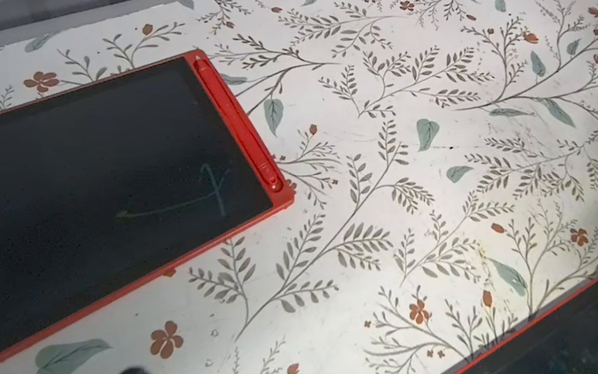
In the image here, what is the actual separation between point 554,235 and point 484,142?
0.085 m

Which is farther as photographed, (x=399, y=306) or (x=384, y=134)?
(x=384, y=134)

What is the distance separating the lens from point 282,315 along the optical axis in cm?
30.5

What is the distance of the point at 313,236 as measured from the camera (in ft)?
1.080

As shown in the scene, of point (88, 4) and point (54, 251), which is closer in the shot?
point (54, 251)

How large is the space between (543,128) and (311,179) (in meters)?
0.203

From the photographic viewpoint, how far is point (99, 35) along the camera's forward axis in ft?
1.303

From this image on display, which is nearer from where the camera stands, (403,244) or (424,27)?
(403,244)

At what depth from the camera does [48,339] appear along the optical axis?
29.4cm

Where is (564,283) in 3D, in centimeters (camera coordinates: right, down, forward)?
(18.2, 6.2, 32.2)

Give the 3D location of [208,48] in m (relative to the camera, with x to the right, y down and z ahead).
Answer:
(-0.068, -0.104, 0.402)

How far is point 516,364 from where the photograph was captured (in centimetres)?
29.3

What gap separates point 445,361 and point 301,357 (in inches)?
3.28

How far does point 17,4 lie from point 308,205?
0.272 metres

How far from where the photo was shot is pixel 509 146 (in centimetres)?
37.5

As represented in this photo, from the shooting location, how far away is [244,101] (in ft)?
1.241

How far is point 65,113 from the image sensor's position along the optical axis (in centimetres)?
35.9
